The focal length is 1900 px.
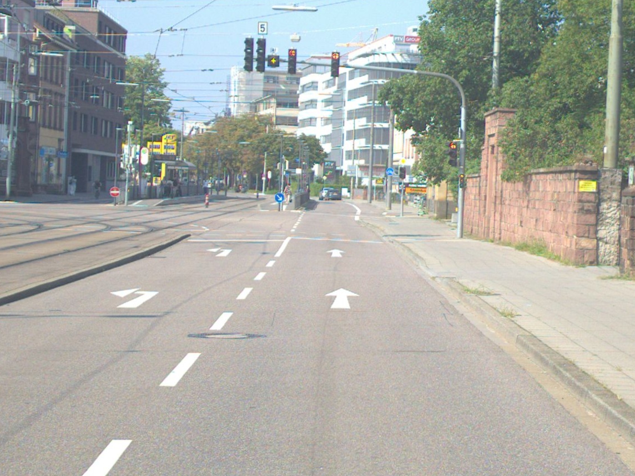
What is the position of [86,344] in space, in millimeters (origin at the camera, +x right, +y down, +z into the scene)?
(-2246, 1030, 18585)

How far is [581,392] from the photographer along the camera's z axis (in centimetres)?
1440

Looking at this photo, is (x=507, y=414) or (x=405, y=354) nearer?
(x=507, y=414)

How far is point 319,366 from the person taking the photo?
53.5 feet

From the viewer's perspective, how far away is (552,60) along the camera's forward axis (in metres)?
73.9

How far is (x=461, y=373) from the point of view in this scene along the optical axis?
15883 mm

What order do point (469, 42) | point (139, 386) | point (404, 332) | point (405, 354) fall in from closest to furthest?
point (139, 386) → point (405, 354) → point (404, 332) → point (469, 42)

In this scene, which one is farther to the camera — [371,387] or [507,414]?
[371,387]

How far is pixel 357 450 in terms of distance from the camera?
1104cm

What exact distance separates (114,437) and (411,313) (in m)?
12.6

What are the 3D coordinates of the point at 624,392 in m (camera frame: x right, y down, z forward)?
(2.17, 1.08, 13.38)

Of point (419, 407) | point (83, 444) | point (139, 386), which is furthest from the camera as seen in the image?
point (139, 386)

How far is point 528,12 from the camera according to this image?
70.8 meters

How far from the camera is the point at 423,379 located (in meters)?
15.3

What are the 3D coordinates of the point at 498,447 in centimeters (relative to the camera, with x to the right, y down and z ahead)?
(107, 122, 1117)

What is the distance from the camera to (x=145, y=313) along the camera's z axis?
2349 cm

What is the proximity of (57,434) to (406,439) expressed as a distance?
2.16m

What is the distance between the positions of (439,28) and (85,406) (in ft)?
205

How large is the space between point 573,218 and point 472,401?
89.7ft

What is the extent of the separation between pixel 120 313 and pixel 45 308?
4.47 feet

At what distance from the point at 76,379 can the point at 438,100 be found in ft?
191

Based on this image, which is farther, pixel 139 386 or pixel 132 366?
pixel 132 366

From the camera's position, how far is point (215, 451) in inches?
427
